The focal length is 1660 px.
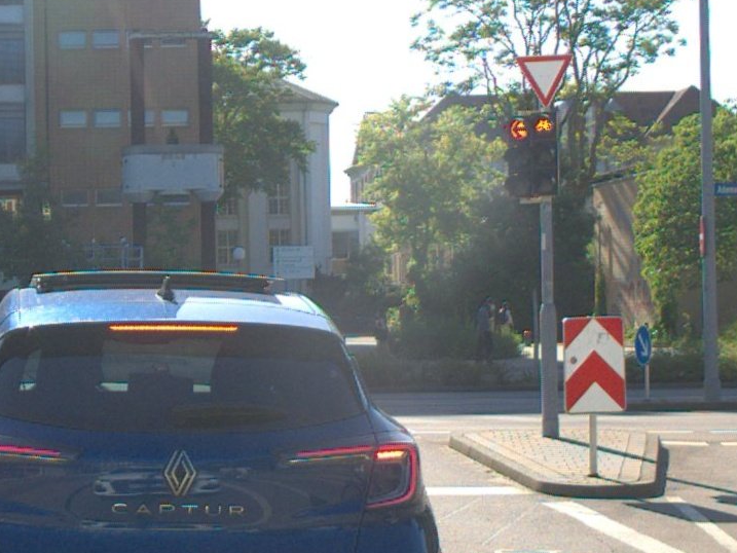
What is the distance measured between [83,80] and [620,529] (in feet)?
228

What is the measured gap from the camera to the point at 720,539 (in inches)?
438

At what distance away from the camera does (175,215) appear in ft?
224

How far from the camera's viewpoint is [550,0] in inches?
2682

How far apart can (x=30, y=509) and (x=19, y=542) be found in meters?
0.10

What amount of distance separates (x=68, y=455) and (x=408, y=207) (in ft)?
240

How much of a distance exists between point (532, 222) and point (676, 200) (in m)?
10.1

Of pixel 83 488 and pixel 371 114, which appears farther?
pixel 371 114

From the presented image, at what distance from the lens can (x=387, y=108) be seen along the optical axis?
80.6m

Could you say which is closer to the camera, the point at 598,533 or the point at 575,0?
the point at 598,533

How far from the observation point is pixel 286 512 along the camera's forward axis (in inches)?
193

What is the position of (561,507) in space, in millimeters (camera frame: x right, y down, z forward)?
(1437, 1653, 12737)

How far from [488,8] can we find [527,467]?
59.1m

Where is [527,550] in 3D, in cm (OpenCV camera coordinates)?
(97, 161, 1046)

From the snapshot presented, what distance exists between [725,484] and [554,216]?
84.3 ft

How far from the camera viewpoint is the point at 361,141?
264 ft

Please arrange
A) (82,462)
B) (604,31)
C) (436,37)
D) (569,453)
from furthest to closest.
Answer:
(436,37)
(604,31)
(569,453)
(82,462)

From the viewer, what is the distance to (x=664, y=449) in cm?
1625

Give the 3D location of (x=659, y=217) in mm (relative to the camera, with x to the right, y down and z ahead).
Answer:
(8019, -1552, 47688)

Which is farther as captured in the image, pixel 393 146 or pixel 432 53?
pixel 393 146

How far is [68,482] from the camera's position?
15.7 feet

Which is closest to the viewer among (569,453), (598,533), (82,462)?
(82,462)

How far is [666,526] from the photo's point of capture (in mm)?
11723
